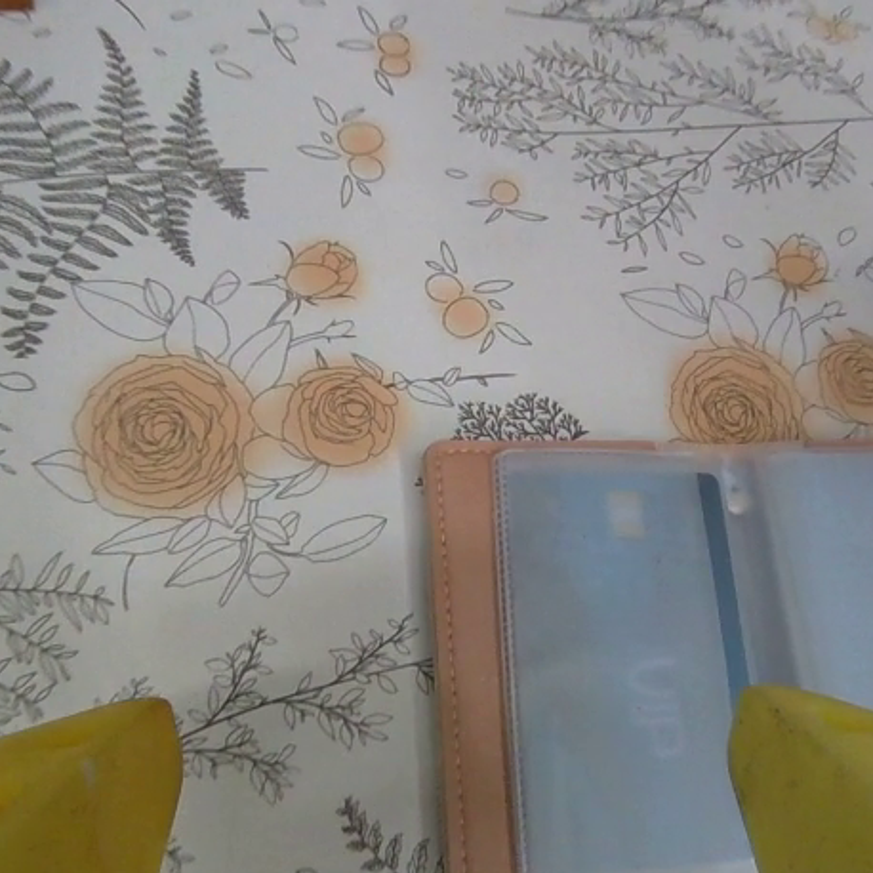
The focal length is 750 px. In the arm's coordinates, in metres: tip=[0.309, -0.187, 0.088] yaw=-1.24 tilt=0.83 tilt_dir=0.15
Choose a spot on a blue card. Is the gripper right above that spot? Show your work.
Blue card: pixel (717, 574)
Where the gripper would land: (390, 734)
Offset right in the picture ≈ 0.075 m
Offset up in the picture ≈ 0.033 m
Picture right, in the arm's axes = (cos(yaw), sin(yaw)) = (cos(-1.24), sin(-1.24)) = (0.325, -0.946)
Picture up, in the arm's axes = (-sin(yaw), cos(yaw)) = (0.946, 0.325)
Move = offset right × picture right + offset up × picture up = 0.075 × (0.325, -0.946) + 0.033 × (0.946, 0.325) = (0.056, -0.060) m
New position = tip + move = (0.309, -0.187) + (0.056, -0.060) = (0.365, -0.247) m
Length of the move = √(0.056² + (-0.060)²) = 0.082 m
Lined up (within 0.02 m)? 0.082 ≥ 0.02, so no
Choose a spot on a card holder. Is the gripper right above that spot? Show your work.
Card holder: pixel (721, 668)
Where the gripper would land: (390, 734)
Offset right in the picture ≈ 0.073 m
Offset up in the picture ≈ 0.013 m
Picture right, in the arm's axes = (cos(yaw), sin(yaw)) = (cos(-1.24), sin(-1.24)) = (0.325, -0.946)
Picture up, in the arm's axes = (-sin(yaw), cos(yaw)) = (0.946, 0.325)
Move = offset right × picture right + offset up × picture up = 0.073 × (0.325, -0.946) + 0.013 × (0.946, 0.325) = (0.036, -0.065) m
New position = tip + move = (0.309, -0.187) + (0.036, -0.065) = (0.345, -0.252) m
Length of the move = √(0.036² + (-0.065)²) = 0.074 m
Lined up (within 0.02 m)? 0.074 ≥ 0.02, so no
